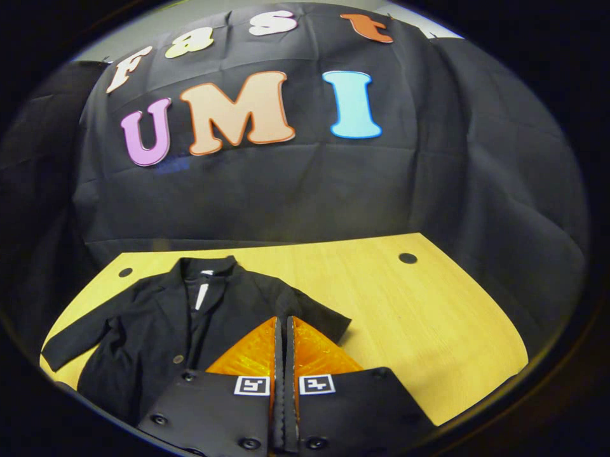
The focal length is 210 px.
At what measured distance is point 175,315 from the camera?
328mm

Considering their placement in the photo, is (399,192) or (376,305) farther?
(399,192)

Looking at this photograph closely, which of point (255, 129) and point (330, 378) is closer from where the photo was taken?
point (330, 378)

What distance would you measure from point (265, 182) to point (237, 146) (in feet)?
0.57

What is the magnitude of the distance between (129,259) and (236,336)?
58.9 cm

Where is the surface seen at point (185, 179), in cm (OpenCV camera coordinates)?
(-42.4, -21.4, 65.6)

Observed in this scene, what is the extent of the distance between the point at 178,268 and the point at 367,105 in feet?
2.65

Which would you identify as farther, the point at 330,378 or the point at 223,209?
the point at 223,209

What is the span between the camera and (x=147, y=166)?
0.61 metres

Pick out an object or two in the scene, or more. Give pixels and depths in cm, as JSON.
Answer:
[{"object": "yellow table", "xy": [419, 317], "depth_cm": 33.2}, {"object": "black buttoned jacket", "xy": [152, 330], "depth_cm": 27.5}]

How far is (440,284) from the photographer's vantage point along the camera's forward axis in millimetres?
418

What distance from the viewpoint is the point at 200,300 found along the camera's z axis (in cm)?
38.9

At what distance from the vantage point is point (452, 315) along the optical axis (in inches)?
12.57

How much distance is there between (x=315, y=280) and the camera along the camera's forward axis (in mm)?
472

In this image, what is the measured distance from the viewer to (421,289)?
0.41 meters

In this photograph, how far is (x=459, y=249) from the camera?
0.77 m

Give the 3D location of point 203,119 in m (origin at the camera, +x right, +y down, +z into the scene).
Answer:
(-0.330, -0.442, 0.566)

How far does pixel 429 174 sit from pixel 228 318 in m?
0.80
